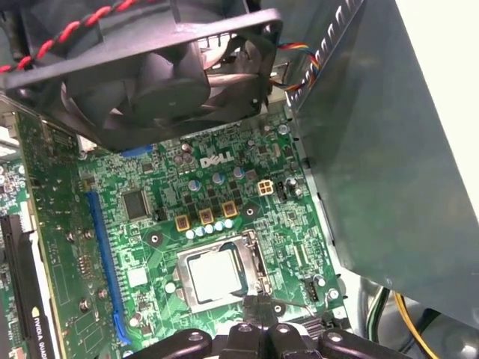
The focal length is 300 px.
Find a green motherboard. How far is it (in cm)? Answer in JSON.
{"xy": [202, 221], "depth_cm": 22.2}
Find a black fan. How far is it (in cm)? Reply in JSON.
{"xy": [159, 75], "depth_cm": 12.2}
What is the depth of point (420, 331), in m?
0.230
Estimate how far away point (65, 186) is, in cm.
19.2
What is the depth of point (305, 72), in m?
0.195
